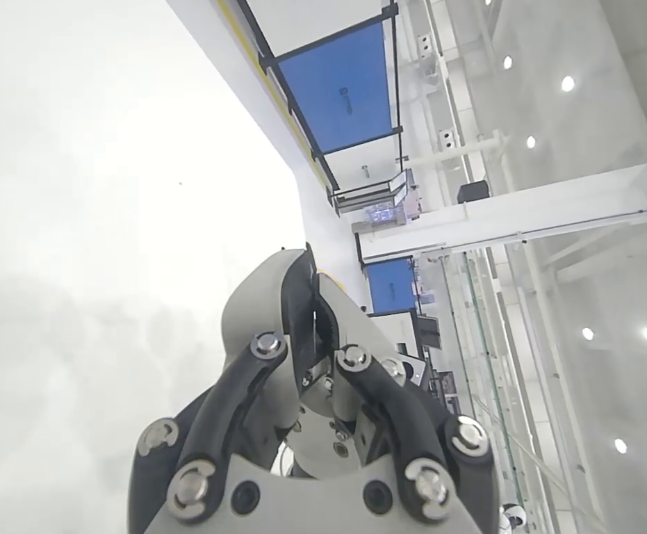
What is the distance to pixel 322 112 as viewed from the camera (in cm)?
276.6

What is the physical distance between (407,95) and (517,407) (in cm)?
451.8

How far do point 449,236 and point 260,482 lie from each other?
3.90 metres

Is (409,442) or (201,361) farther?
(201,361)

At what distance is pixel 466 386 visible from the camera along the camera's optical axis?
4.62 m

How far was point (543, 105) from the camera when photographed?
3.65 metres

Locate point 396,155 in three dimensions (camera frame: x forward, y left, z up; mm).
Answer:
(3387, -775, 1184)

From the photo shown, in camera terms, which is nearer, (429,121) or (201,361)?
(201,361)

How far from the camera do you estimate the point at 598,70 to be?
2980 mm

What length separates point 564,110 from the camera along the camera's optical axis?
338.3 centimetres

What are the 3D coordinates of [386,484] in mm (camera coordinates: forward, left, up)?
(62, -13, -44)

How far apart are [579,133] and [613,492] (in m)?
3.83

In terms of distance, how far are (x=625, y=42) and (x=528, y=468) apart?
16.057ft

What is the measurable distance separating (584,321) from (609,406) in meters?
0.91

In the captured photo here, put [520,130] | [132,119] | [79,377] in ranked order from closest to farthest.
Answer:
1. [79,377]
2. [132,119]
3. [520,130]

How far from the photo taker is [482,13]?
167.28 inches

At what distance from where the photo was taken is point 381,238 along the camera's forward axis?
4080 millimetres

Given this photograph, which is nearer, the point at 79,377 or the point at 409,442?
the point at 409,442

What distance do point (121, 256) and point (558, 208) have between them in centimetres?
373.0

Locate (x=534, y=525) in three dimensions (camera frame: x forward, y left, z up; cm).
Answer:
(404.4, -276.5, -338.3)

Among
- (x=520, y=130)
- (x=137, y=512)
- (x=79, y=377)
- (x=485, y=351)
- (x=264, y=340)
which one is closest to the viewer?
(x=137, y=512)

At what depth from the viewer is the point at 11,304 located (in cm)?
16.0

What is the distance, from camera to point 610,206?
285.7 cm
